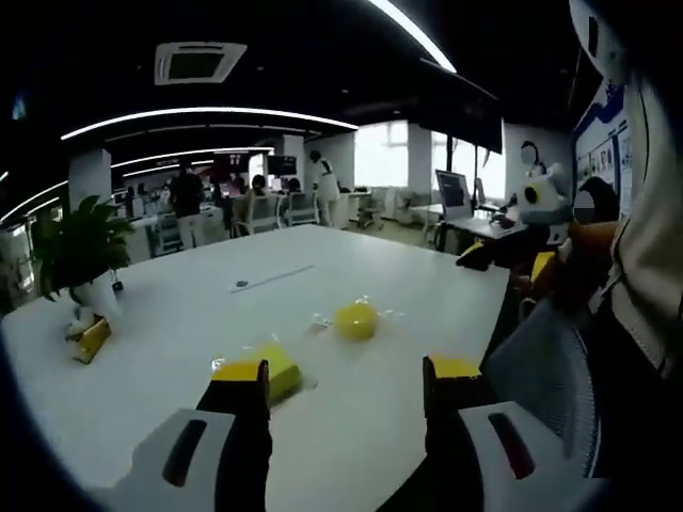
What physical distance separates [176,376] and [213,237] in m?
2.990

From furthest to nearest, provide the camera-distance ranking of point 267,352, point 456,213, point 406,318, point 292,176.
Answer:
point 292,176, point 456,213, point 406,318, point 267,352

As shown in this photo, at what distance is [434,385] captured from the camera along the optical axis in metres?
0.076

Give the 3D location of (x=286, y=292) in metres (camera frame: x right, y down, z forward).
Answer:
(-0.152, 0.094, 0.561)

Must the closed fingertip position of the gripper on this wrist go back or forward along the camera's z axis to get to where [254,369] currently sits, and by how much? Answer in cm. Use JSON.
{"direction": "back", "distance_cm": 3.1}

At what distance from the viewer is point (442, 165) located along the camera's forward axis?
171.75 inches

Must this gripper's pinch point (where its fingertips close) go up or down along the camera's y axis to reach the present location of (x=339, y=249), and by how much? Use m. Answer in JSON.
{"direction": "up", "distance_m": 0.079}

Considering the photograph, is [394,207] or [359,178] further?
[359,178]

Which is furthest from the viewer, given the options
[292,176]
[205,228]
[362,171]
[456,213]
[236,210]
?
[362,171]

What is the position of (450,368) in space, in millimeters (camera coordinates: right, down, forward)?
(47, 51, 85)

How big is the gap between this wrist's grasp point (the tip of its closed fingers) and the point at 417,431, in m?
0.206

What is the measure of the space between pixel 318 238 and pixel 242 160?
2.886m

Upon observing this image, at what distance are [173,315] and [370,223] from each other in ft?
15.493

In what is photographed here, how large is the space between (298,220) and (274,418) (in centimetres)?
332.7

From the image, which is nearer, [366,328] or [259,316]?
[366,328]

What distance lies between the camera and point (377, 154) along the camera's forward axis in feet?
17.322

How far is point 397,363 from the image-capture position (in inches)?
13.00

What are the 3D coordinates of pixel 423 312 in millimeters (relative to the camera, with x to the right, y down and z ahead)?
(172, 125, 474)

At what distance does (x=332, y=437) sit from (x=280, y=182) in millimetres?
4036

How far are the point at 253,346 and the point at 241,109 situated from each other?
441.4cm

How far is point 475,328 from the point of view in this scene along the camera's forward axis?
39.8 cm

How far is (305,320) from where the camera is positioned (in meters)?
0.449

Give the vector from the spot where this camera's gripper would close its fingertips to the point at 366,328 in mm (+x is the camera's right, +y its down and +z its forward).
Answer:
(39, 77, 262)

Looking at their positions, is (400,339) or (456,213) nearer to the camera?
(400,339)

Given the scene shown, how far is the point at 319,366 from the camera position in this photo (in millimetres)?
327

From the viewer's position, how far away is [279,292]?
0.561 meters

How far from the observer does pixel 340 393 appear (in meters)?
0.276
